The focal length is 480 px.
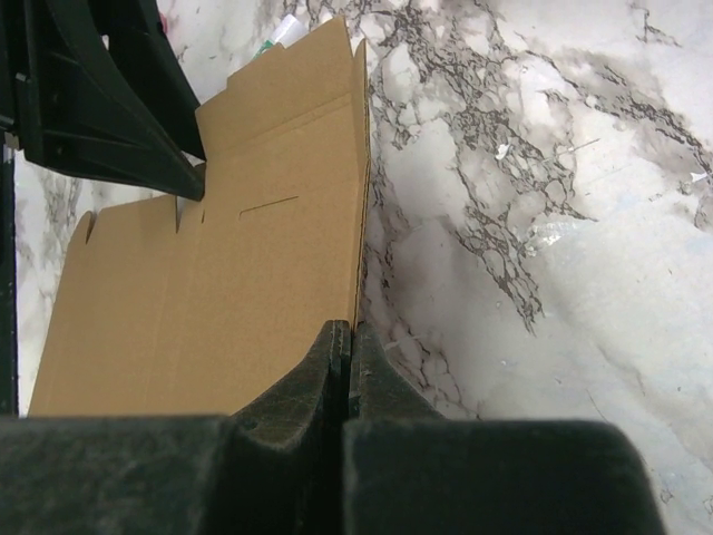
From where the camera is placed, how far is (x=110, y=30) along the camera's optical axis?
25.9 centimetres

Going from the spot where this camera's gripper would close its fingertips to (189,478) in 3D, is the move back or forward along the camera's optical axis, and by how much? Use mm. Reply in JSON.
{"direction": "back", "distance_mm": 118}

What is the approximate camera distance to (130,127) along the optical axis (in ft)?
0.821

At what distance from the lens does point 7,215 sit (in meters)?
0.455

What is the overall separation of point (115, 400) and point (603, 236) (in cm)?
27.1

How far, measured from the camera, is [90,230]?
0.354 metres

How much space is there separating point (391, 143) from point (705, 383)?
0.190 metres

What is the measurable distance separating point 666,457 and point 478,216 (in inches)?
5.15

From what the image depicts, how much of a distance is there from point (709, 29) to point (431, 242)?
0.159 meters

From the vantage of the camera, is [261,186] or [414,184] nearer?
[261,186]

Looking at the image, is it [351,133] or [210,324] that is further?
[210,324]

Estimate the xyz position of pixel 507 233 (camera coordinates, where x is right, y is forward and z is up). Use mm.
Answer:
(74, 234, 17)

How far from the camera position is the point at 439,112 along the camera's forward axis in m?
0.267

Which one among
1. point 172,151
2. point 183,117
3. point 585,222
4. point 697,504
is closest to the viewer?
point 697,504

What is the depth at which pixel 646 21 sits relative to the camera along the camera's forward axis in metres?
0.226

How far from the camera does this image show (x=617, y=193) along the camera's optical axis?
215 mm

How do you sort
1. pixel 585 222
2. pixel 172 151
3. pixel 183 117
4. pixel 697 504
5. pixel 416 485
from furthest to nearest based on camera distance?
pixel 183 117 → pixel 172 151 → pixel 585 222 → pixel 697 504 → pixel 416 485

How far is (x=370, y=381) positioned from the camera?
3.68 inches

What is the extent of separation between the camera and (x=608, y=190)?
0.217 metres

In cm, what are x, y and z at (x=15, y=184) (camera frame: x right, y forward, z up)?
(-32.1, 46.1, 7.8)

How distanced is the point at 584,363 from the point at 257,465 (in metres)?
0.196

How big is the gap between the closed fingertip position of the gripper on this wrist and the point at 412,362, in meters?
0.100

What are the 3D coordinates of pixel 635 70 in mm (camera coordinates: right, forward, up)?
(132, 223, 93)

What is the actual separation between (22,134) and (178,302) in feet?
0.372

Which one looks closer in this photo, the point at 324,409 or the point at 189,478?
the point at 189,478

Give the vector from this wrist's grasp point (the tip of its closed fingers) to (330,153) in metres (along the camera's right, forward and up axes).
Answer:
(-0.010, 0.051, 0.067)

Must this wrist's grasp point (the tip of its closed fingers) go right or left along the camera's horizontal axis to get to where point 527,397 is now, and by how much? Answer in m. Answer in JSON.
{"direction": "right", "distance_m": 0.077}
